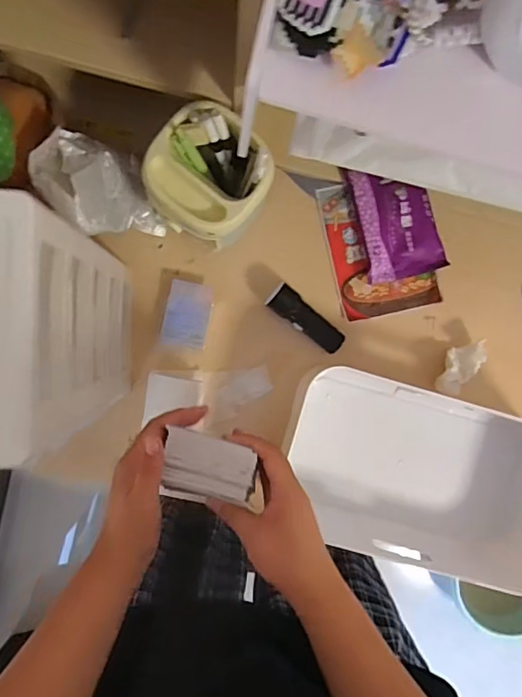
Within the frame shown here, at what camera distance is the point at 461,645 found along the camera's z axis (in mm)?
1343

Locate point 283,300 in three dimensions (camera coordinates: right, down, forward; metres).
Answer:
(0.025, -0.053, 0.566)

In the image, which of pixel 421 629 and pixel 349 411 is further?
pixel 421 629

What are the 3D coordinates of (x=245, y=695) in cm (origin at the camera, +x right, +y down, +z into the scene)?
(-1.3, 29.1, 43.0)

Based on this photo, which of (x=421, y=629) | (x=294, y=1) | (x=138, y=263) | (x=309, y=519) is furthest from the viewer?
(x=421, y=629)

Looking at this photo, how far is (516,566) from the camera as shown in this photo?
1.845 ft

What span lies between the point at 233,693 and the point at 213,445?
0.211 metres

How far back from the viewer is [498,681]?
4.403ft

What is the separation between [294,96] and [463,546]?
20.25 inches

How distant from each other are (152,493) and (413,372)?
0.339m

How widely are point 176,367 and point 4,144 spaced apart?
0.903ft

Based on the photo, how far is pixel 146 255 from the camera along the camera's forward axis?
1.874 ft

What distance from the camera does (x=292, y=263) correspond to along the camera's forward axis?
1.938 feet

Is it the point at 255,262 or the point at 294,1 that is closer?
the point at 294,1

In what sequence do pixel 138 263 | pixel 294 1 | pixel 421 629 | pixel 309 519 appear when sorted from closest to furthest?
1. pixel 294 1
2. pixel 309 519
3. pixel 138 263
4. pixel 421 629

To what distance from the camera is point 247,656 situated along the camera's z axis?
17.73 inches

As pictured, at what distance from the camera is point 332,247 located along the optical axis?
59.0 centimetres

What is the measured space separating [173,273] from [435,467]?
375 mm

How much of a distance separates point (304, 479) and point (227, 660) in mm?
200

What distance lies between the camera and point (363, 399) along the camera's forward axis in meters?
0.589

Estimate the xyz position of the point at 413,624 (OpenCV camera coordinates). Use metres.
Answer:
(0.408, 0.736, 1.368)

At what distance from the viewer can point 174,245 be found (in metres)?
0.579

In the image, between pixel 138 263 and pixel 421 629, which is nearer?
pixel 138 263
